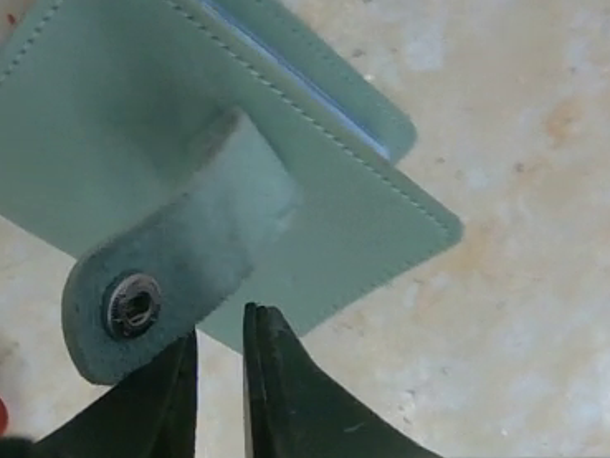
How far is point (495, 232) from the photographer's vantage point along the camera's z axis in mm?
235

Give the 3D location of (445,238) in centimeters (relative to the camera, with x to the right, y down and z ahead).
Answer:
(3.1, 0.2, 16.5)

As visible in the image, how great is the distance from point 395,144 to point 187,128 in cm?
8.2

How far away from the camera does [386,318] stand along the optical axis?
0.762 ft

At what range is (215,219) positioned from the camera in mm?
113

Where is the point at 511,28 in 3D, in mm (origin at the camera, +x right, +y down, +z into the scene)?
(57, -56, 208)

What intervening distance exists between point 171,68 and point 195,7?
0.013 metres

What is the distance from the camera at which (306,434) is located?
0.090 m

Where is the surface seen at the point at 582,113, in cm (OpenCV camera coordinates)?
(8.4, -3.5, 22.8)

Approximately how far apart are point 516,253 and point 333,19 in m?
0.103

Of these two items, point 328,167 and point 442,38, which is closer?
point 328,167

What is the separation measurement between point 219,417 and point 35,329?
0.217 ft

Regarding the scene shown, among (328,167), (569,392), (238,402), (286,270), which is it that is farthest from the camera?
(569,392)

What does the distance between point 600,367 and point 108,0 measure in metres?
0.230

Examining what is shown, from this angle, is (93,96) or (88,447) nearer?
(88,447)

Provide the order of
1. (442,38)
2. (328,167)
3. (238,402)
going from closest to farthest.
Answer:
(328,167) → (442,38) → (238,402)

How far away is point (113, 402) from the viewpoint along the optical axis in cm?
9.6

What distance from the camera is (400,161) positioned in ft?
0.694

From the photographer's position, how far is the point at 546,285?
0.251 metres

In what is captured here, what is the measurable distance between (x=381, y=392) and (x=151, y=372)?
0.485 feet

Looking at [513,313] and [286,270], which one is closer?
[286,270]

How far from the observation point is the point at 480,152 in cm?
22.1

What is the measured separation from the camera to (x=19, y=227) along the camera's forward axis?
0.178m
